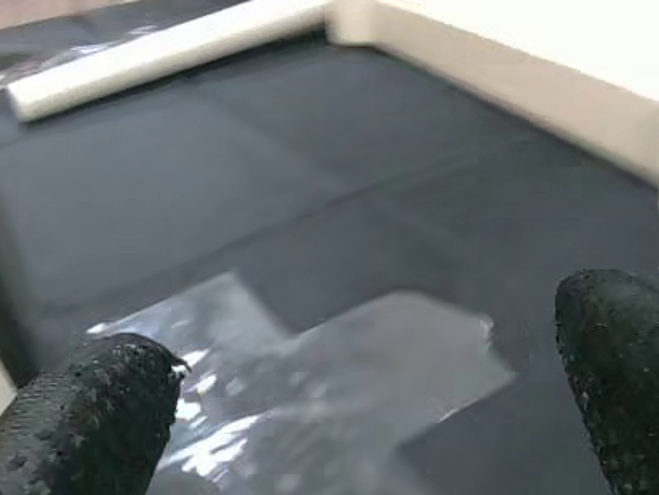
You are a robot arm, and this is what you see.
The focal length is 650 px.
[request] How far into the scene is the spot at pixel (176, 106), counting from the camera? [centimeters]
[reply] 41.8
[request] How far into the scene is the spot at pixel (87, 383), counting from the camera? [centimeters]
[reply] 7.8
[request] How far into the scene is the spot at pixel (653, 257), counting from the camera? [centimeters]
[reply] 22.7
